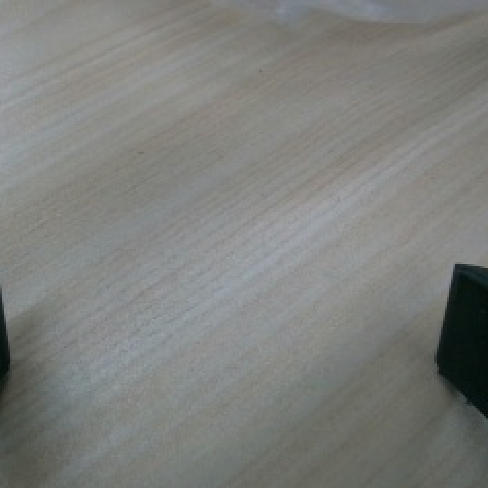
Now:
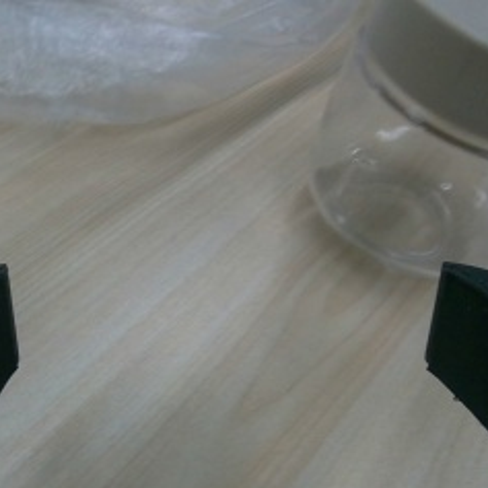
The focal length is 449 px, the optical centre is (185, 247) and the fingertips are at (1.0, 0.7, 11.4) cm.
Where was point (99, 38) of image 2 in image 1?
out of view
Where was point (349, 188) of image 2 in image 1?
out of view
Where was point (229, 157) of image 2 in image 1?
out of view
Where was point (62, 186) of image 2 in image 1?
[301, 104]
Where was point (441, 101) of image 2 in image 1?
out of view
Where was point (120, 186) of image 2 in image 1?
[379, 111]
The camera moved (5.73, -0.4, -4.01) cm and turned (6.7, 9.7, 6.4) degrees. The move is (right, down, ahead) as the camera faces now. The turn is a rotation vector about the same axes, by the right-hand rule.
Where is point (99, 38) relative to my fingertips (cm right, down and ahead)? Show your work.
Same point in image 1: out of view, so can't triangulate
Estimated depth ≈ 17.0 cm
Right of the camera = (x - centre x) * depth / focal length = (99 - 185) * 17.0 / 449 = -3.3 cm
Down from the camera = (y - centre y) * depth / focal length = (38 - 247) * 17.0 / 449 = -7.9 cm
Offset = (right, down, depth) - fingertips = (-3.3, -7.9, 17.0) - (1.0, 0.7, 11.4) = (-4.3, -8.6, 5.6) cm
Would the fingertips close on that exact spot? no
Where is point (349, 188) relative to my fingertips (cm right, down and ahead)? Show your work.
Same point in image 1: out of view, so can't triangulate
Estimated depth ≈ 18.2 cm
Right of the camera = (x - centre x) * depth / focal length = (349 - 185) * 18.2 / 449 = 6.6 cm
Down from the camera = (y - centre y) * depth / focal length = (188 - 247) * 18.2 / 449 = -2.4 cm
Offset = (right, down, depth) - fingertips = (6.6, -2.4, 18.2) - (1.0, 0.7, 11.4) = (5.6, -3.1, 6.8) cm
Would the fingertips close on that exact spot? no
